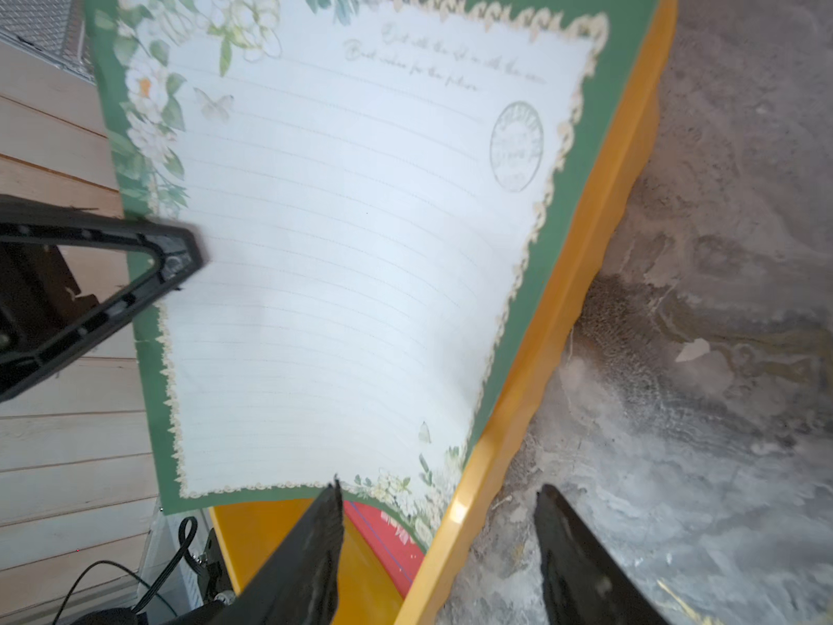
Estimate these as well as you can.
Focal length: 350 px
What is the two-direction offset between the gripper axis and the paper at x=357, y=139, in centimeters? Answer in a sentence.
The gripper should go 3.0 cm to the left and 8.2 cm up.
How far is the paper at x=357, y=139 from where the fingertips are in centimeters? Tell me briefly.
Around 11.2 cm, I'd say.
